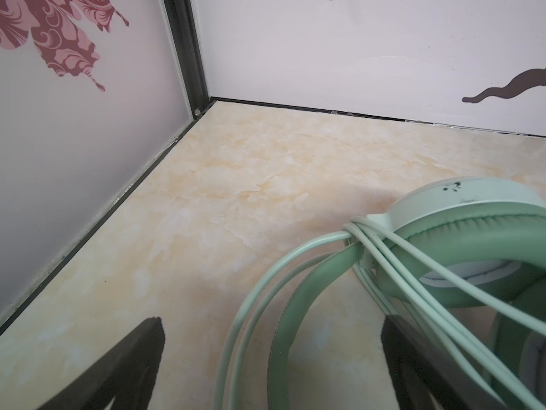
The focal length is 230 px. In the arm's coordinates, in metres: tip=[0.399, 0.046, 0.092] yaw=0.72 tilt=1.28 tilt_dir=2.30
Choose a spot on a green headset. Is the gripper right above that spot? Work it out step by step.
Green headset: pixel (468, 243)
Where the gripper would land: (270, 381)
Offset right in the image: about 0.101 m
Offset up in the image: about 0.035 m
Image right, in the arm's axes = (cos(yaw), sin(yaw)) = (cos(0.72), sin(0.72)) = (0.752, 0.659)
Image up, in the arm's axes = (-sin(yaw), cos(yaw)) = (-0.659, 0.752)
Move = offset right * image right + offset up * image up = 0.101 * (0.752, 0.659) + 0.035 * (-0.659, 0.752) = (0.053, 0.093) m
Target = tip + move = (0.399, 0.046) + (0.053, 0.093) = (0.452, 0.139) m
Length of the move = sqrt(0.053^2 + 0.093^2) = 0.107 m
Lined up (within 0.02 m)? 0.107 >= 0.02, so no
